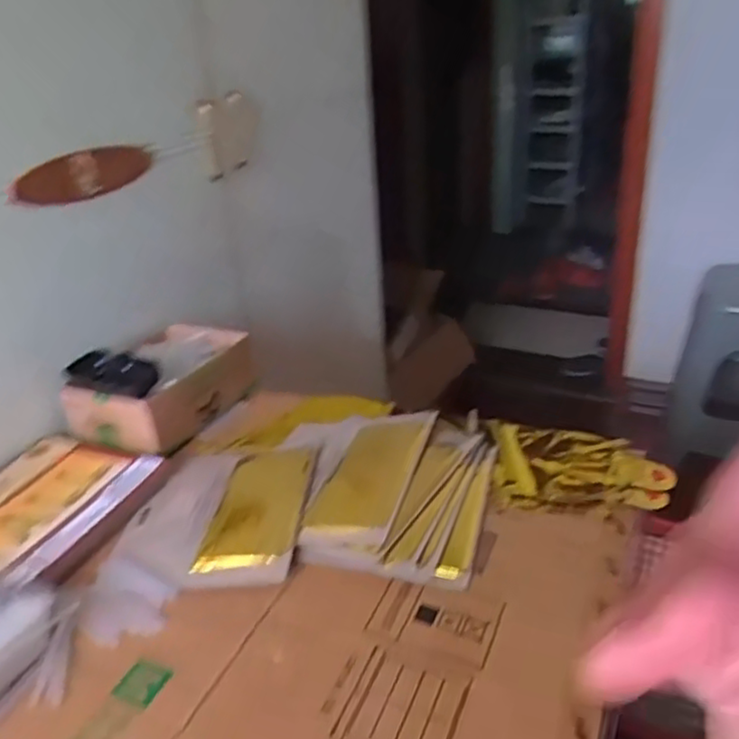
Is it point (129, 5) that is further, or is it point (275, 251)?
point (275, 251)

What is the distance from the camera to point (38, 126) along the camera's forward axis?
1186 millimetres

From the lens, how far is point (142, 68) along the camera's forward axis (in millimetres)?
1033

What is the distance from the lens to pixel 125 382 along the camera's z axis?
2.426 ft

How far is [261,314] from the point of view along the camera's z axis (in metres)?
1.604

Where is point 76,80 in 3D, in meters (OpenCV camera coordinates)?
(-0.460, -0.453, 1.100)

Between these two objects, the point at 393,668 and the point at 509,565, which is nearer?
the point at 393,668

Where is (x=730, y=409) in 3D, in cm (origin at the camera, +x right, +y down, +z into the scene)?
(128.2, 14.3, 249.0)

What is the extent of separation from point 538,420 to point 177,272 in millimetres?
1730

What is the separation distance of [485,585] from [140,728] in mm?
271

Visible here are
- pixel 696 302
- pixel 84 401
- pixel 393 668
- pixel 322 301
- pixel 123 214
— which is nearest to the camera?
pixel 393 668

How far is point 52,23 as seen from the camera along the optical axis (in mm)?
1023

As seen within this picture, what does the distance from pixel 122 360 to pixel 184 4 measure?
18.64 inches

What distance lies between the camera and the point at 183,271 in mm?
1308

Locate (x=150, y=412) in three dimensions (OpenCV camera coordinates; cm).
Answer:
(-22.4, 4.4, 71.6)

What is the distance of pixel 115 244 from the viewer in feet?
4.065

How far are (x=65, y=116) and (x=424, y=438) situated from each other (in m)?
0.875

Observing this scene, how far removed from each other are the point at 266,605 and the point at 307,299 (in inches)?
45.45

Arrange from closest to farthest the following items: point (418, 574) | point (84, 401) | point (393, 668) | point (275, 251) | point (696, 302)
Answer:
point (393, 668), point (418, 574), point (84, 401), point (275, 251), point (696, 302)

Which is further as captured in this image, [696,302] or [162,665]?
[696,302]

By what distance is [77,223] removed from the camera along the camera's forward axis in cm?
120.2

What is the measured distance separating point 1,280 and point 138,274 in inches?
9.41

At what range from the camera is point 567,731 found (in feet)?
1.489
